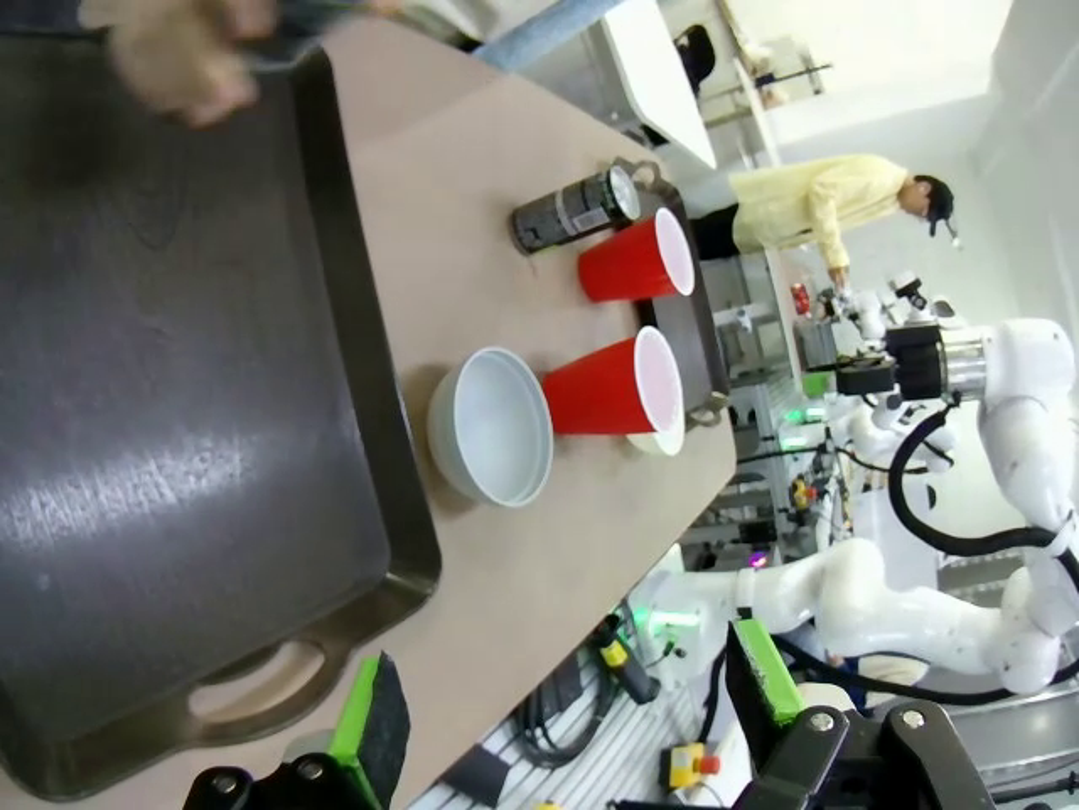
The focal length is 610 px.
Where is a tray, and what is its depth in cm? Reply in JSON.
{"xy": [214, 502], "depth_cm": 28.6}
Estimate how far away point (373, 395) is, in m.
0.372
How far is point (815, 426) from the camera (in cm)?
231.6
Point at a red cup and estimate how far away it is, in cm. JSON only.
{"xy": [646, 262], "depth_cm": 56.3}
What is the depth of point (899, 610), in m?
0.772
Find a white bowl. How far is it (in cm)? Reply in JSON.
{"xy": [489, 417], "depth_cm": 46.2}
